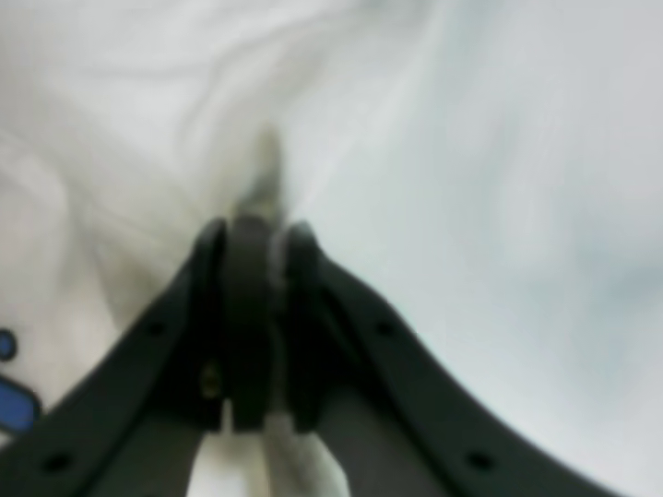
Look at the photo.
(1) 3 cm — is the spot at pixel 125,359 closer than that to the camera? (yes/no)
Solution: no
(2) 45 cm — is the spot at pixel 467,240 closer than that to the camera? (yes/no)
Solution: yes
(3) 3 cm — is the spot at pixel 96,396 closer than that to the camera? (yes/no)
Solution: no
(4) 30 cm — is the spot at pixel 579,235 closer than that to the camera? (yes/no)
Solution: yes
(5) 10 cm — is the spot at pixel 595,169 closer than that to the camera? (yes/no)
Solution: no
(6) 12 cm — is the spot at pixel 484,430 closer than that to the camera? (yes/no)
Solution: yes
